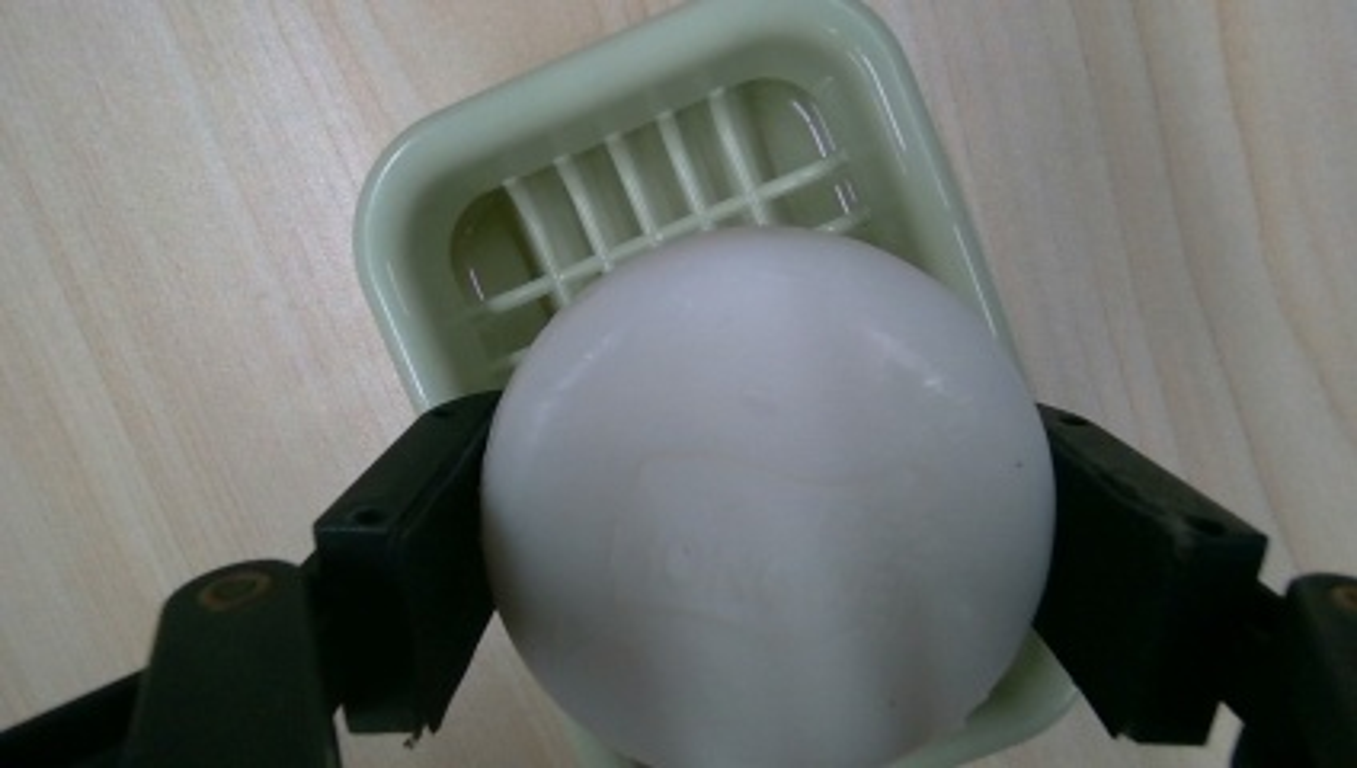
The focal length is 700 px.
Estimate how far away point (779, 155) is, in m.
0.108
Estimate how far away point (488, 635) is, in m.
0.140
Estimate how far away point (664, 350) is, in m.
0.067
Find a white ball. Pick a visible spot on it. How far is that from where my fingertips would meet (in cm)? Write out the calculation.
Where the fingertips would meet: at (732, 424), depth ≈ 11.2 cm
White ball: at (769, 513), depth ≈ 6.7 cm
Ahead = object depth - fingertip depth = 6.7 - 11.2 = -4.5 cm
Right of the fingertips ≈ 0.0 cm
Down from the fingertips ≈ 0.6 cm
Total distance = √(ahead² + right² + down²) = √((-4.5)² + 0.0² + 0.6²) = 4.5 cm
